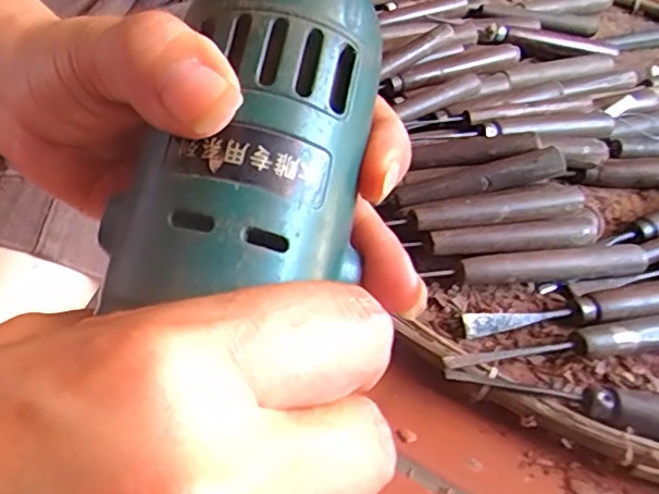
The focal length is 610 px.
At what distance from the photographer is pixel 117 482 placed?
0.263 ft

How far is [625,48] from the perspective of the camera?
0.63 meters

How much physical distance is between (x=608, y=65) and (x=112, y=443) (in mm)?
626

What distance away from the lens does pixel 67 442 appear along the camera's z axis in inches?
3.24

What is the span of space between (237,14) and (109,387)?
8.4 cm

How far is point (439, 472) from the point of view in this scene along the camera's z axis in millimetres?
336

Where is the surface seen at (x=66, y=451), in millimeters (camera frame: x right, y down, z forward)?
(-36, 28, 82)

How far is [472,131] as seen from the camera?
1.564 ft

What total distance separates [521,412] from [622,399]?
4.8 cm

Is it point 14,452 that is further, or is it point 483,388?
point 483,388

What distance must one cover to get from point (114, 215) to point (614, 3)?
0.69 m

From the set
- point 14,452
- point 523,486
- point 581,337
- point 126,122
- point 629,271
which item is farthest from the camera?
point 629,271

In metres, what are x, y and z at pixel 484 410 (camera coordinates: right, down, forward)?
(0.078, 0.085, 0.362)

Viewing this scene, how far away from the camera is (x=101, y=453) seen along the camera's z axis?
8.2 cm

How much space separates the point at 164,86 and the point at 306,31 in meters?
0.03

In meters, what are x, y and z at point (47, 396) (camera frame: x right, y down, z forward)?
(-0.042, 0.022, 0.086)

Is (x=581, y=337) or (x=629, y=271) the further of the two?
(x=629, y=271)

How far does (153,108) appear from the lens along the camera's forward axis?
0.391ft

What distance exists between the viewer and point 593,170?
487 mm

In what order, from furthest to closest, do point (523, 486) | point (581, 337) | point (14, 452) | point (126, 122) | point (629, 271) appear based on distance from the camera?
point (629, 271)
point (581, 337)
point (523, 486)
point (126, 122)
point (14, 452)

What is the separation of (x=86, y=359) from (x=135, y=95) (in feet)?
0.19

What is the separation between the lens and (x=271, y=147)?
124mm

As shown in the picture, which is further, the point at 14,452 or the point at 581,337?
the point at 581,337
